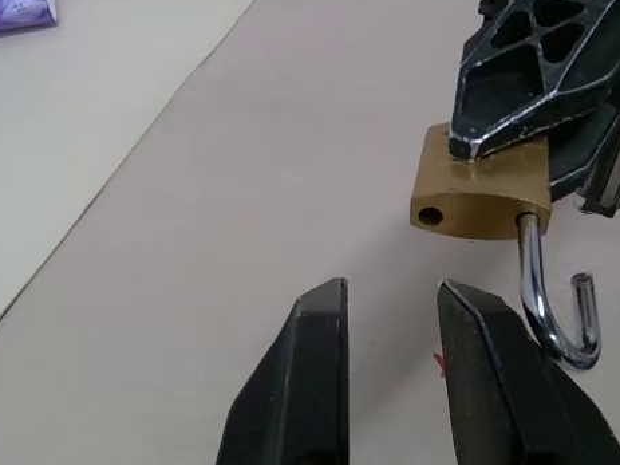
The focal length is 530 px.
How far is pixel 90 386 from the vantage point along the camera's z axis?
22.5cm

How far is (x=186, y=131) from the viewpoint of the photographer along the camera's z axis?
35.9 centimetres

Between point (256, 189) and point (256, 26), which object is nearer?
point (256, 189)

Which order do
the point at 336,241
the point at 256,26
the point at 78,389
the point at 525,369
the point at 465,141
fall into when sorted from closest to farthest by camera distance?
the point at 525,369
the point at 465,141
the point at 78,389
the point at 336,241
the point at 256,26

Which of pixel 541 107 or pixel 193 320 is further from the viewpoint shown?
pixel 193 320

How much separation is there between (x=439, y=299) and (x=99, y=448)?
0.165 metres

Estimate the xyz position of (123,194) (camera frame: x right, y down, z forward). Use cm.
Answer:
(-10.7, -2.1, 31.5)

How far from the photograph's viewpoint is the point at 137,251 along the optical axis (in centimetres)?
28.2

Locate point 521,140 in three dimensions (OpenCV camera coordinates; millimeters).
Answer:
(38, -17, 93)

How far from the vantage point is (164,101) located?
386 mm

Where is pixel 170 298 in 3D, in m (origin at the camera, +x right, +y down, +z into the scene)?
(-0.067, 0.032, 0.258)

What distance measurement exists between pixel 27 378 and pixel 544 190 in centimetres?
22.5

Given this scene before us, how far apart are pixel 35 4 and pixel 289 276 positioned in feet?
1.162

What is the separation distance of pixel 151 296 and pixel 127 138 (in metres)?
0.139

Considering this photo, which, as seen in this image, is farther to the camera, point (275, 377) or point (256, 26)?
point (256, 26)

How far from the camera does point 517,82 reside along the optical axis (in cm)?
9.4

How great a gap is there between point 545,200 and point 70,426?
20.3cm

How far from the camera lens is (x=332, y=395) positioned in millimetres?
65

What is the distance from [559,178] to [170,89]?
0.345 m

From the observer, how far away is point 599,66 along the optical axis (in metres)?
0.092

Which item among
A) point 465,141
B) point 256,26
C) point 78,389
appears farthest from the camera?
point 256,26

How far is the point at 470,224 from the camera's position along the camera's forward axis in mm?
94

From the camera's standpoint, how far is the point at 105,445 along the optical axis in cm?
20.6
